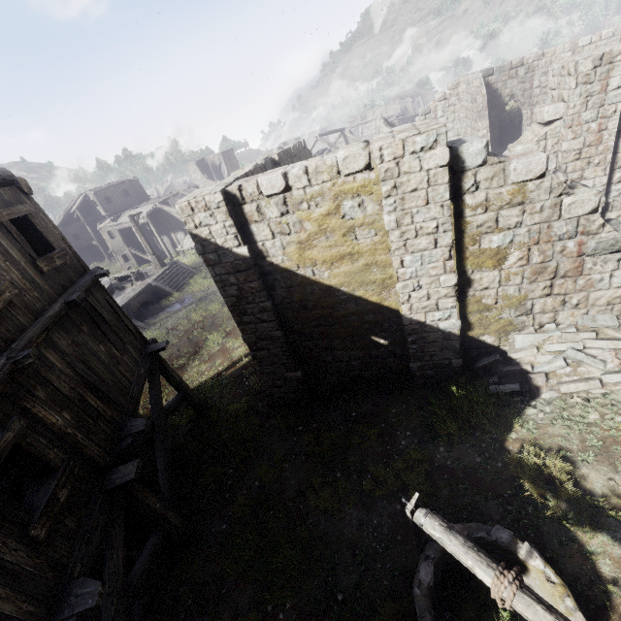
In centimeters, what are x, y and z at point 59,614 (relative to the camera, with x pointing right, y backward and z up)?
(-348, -430, -422)

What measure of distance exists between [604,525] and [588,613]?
1315mm

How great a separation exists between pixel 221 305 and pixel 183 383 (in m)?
10.1

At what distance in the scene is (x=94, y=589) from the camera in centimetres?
446

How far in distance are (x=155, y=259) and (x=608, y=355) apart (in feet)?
93.4

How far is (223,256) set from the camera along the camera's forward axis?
26.0ft

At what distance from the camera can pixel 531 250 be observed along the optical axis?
6832mm

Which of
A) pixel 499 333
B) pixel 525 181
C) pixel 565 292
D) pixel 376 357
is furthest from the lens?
pixel 376 357

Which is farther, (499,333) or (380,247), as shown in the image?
(499,333)

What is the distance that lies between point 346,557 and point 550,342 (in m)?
6.78

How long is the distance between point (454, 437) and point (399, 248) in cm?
449

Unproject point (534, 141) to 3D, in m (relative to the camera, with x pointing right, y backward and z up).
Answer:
(7.08, -9.84, 5.36)

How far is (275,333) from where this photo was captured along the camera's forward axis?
29.8 feet

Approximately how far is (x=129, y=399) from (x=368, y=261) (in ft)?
23.0

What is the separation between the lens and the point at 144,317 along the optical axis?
23.1 meters

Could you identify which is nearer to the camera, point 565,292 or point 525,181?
point 525,181

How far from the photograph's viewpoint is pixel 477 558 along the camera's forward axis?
142 inches

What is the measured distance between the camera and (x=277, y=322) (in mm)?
8867

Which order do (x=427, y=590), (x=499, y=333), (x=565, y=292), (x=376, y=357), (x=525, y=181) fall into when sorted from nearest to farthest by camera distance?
(x=427, y=590), (x=525, y=181), (x=565, y=292), (x=499, y=333), (x=376, y=357)

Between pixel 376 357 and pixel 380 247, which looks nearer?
pixel 380 247

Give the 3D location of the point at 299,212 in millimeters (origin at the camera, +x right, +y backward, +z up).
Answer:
(-257, -7160, 2271)

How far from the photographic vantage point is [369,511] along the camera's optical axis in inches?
274

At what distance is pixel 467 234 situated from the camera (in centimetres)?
679
